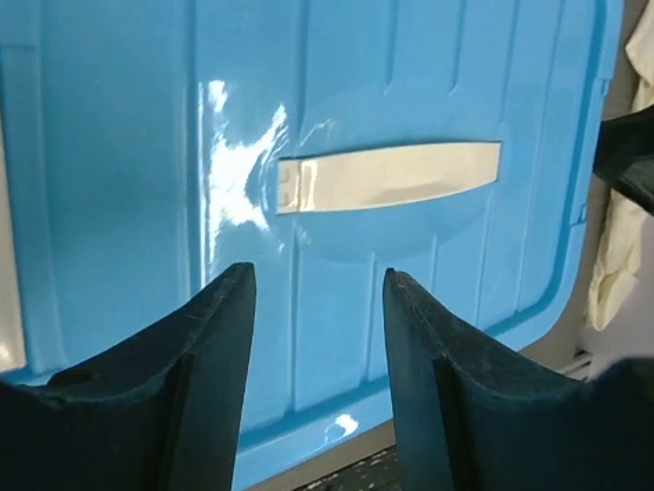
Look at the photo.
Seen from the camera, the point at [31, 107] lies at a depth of 13 cm.
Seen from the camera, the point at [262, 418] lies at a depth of 21 cm.
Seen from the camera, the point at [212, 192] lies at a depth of 18 cm.
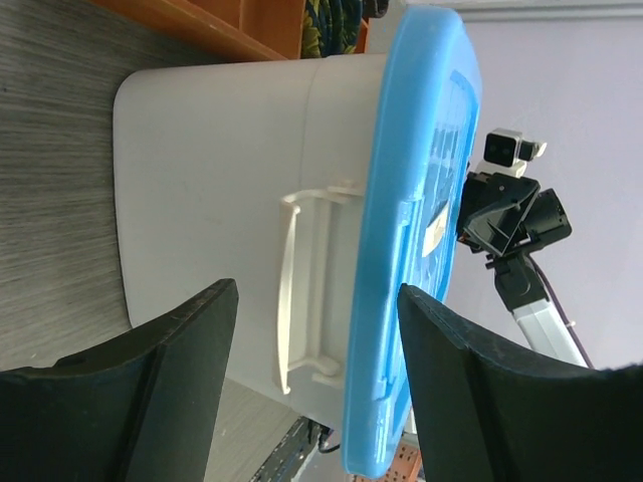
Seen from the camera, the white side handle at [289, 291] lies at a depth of 16 cm.
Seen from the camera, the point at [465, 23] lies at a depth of 83 cm.
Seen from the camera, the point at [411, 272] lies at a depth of 18 cm.
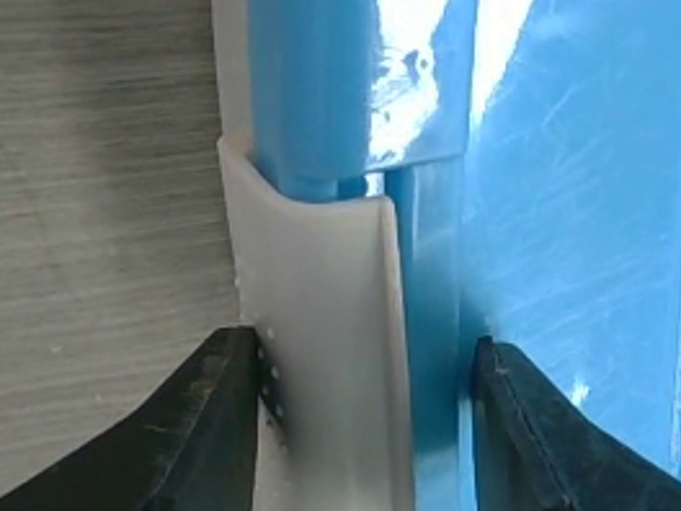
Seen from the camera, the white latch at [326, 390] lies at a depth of 13 cm.
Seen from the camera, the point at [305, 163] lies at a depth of 12 cm.
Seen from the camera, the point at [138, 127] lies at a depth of 30 cm.
